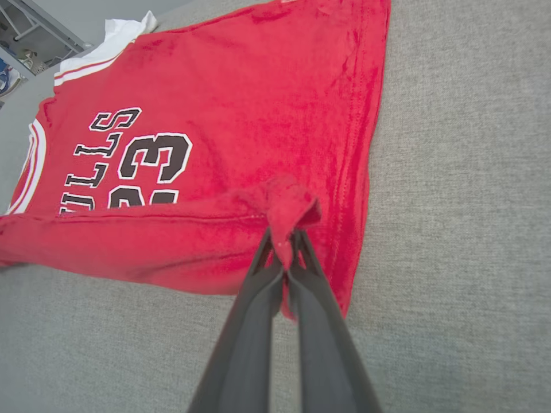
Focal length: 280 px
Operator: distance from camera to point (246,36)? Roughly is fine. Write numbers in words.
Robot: Ten inches.
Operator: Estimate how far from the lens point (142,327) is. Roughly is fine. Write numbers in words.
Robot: Eight inches.
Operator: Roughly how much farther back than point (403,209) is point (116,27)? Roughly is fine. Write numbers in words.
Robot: Nine inches.
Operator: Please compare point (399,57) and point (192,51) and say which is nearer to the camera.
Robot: Point (399,57).
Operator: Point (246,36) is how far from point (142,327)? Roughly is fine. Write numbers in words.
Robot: Ten inches.
